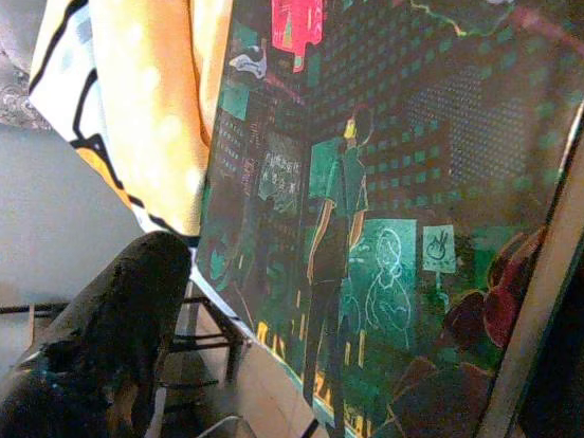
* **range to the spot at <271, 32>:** 0.142 m
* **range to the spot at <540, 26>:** 0.060 m
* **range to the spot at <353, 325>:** 0.103 m
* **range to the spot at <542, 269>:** 0.065 m
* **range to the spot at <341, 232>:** 0.107 m
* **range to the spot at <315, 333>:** 0.120 m
